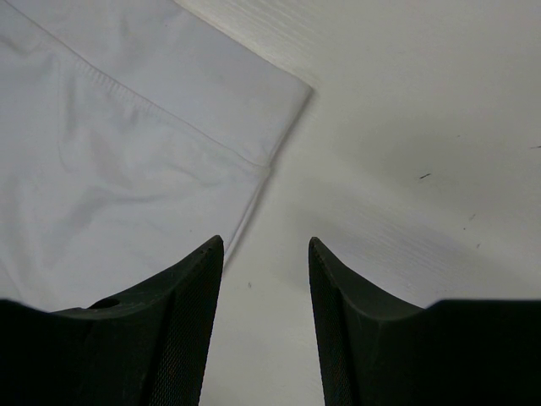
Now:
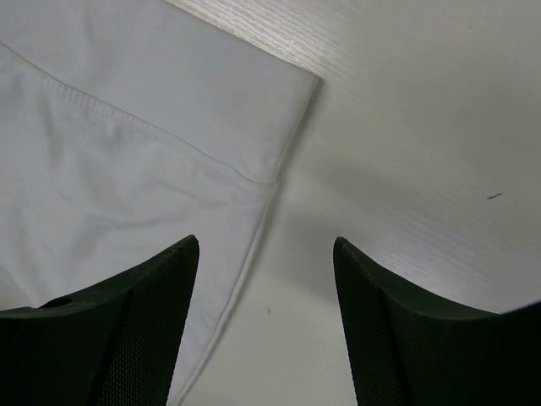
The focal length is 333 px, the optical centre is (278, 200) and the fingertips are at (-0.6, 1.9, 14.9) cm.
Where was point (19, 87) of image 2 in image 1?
[49, 65]
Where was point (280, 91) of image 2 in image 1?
[279, 94]
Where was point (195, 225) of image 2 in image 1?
[193, 203]
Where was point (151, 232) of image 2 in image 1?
[149, 207]
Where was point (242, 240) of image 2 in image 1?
[235, 215]
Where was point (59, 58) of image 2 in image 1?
[92, 46]
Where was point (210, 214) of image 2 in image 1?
[209, 192]
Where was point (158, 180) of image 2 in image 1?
[164, 160]
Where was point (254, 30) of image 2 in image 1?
[258, 41]
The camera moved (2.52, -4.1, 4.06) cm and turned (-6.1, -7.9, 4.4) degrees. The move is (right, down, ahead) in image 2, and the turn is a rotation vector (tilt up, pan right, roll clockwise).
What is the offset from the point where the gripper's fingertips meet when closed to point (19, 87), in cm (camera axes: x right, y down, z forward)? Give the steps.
Same point in image 1: (49, 65)
Lens distortion: small
Without the rotation = (49, 65) rotated by (6.1, 7.9, -4.4) degrees = (92, 51)
Parallax in x = 92 - 19 = 73 px
Pixels from centre = 92 - 278 = -186 px
Depth = (focal length · move right - pixels from centre · move ahead) / parallax = (333 · 2.52 - (-186) · 4.06) / 73 = (839.16 - (-755.16)) / 73 = 1594.32 / 73 = 21.8 cm
Right of the camera ≈ -17.2 cm
Down from the camera ≈ -7.5 cm
From the fingertips = (right, down, depth) - fingertips = (-17.2, -7.5, 21.8) - (-0.6, 1.9, 14.9) = (-16.6, -9.4, 6.9) cm
Would the fingertips close on that exact spot? no
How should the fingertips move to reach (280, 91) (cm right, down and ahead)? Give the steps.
Same point in image 1: (279, 94)
Lens distortion: small
Without the rotation = (279, 94) rotated by (6.1, 7.9, -4.4) degrees = (316, 51)
Parallax in y = 51 - 91 = -40 px
Pixels from centre = 51 - 200 = -149 px
Depth = (focal length · move down - pixels from centre · move ahead) / parallax = (333 · (-4.1) - (-149) · 4.06) / (-40) = (-1365.3 - (-604.94)) / (-40) = -760.36 / (-40) = 19.0 cm
Right of the camera = (x - centre x) · depth / focal length = (280 - 278) · 19.0 / 333 = 0.1 cm
Down from the camera = (y - centre y) · depth / focal length = (91 - 200) · 19.0 / 333 = -6.2 cm
From the fingertips = (right, down, depth) - fingertips = (0.1, -6.2, 19.0) - (-0.6, 1.9, 14.9) = (0.7, -8.1, 4.1) cm
Would the fingertips close on that exact spot? no
